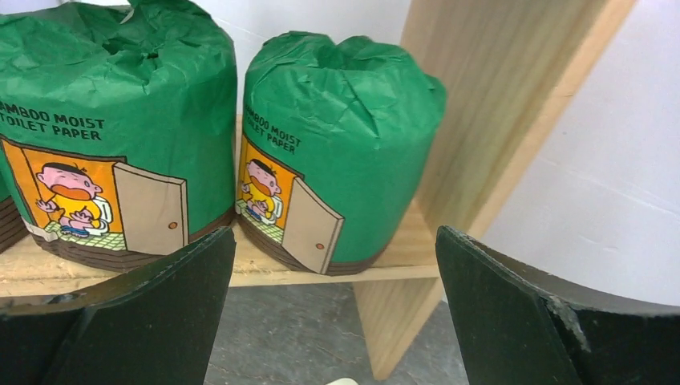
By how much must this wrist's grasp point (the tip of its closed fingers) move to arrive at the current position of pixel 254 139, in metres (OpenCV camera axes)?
(-0.042, -0.045, 0.030)

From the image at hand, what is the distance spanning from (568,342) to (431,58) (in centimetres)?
25.1

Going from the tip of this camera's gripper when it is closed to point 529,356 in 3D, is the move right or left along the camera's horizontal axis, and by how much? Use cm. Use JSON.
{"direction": "right", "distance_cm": 4.4}

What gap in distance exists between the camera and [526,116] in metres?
0.178

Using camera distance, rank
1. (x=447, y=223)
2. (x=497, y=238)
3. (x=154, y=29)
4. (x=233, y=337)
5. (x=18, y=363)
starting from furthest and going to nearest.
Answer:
(x=497, y=238)
(x=233, y=337)
(x=447, y=223)
(x=154, y=29)
(x=18, y=363)

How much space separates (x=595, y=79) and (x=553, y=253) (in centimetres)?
19.8

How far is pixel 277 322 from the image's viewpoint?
42.2 cm

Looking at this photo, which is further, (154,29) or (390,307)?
(390,307)

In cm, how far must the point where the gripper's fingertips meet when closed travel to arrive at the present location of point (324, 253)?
6.4

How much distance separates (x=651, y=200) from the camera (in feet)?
1.067

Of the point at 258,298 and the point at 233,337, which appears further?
the point at 258,298

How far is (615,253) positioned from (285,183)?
0.377 metres

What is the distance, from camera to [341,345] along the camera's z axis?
0.414 m

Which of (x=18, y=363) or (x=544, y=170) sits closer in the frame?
(x=18, y=363)

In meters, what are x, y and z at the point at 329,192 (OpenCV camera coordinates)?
(-0.005, -0.001, 0.178)

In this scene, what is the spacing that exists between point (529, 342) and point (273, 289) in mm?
409

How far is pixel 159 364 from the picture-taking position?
8.8cm

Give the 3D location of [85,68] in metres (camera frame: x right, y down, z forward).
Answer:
(-0.100, -0.050, 0.136)

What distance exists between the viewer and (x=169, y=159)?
6.37 inches

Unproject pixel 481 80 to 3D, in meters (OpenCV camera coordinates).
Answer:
(0.089, -0.070, 0.213)

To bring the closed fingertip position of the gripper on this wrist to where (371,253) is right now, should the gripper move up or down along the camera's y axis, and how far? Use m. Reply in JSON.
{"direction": "down", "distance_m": 0.021}

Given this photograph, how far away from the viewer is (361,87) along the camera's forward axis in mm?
157

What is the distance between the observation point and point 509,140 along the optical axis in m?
0.191

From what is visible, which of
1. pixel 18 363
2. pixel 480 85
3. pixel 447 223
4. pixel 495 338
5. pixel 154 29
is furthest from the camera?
pixel 447 223

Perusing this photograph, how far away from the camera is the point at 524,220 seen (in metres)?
0.401

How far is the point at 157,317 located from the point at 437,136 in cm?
22.8

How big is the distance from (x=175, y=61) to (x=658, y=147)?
1.268 ft
